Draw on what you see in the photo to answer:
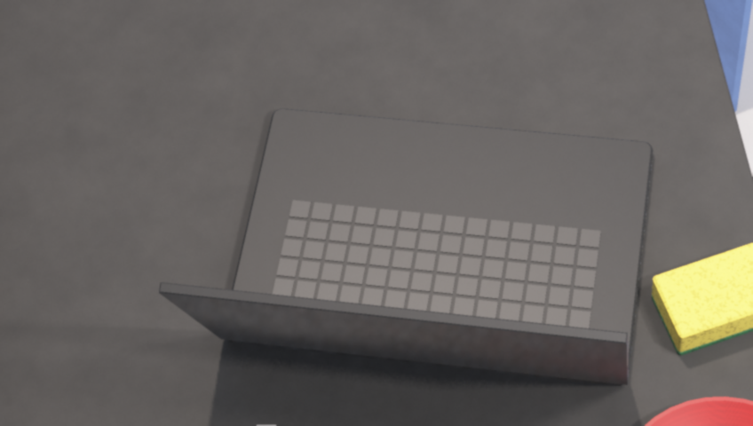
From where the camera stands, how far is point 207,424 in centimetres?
147.6

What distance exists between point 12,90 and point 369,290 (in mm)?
400

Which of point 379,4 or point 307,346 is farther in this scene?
point 379,4

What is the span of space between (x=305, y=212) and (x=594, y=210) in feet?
0.803

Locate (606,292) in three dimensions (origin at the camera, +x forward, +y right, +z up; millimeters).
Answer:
(1489, 187, -65)

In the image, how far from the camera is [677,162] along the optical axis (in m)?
1.557

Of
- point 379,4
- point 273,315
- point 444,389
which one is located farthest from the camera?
point 379,4

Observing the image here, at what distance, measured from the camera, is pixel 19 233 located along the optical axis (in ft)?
5.192

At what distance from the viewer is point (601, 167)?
60.95 inches

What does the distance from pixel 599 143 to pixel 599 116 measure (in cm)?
3.7

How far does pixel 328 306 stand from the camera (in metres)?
1.286

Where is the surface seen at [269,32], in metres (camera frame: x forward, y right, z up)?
(1.666, -0.098, 0.165)

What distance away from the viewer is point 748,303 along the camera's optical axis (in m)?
1.445

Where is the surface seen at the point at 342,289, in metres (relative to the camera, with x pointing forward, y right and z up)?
(1.511, -0.028, -0.064)

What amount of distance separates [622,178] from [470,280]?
160mm

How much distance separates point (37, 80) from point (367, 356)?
422 millimetres

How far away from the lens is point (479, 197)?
5.067 feet

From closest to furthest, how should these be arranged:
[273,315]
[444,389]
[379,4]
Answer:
[273,315]
[444,389]
[379,4]

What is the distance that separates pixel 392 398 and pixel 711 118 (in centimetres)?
37.6

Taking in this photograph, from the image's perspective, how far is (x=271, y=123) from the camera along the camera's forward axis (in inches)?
63.06

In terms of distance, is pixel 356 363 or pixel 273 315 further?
pixel 356 363

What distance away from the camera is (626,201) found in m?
1.529
